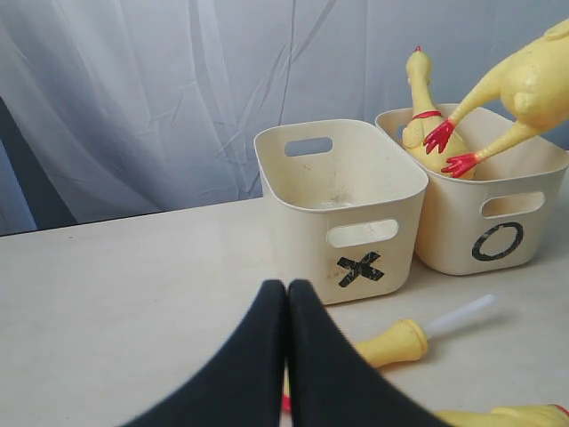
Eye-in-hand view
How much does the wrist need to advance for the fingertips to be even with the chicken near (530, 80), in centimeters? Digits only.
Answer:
33.6
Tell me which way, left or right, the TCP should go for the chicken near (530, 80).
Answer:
right
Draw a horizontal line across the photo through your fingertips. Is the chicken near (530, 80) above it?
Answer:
yes
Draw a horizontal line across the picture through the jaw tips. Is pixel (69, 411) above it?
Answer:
no
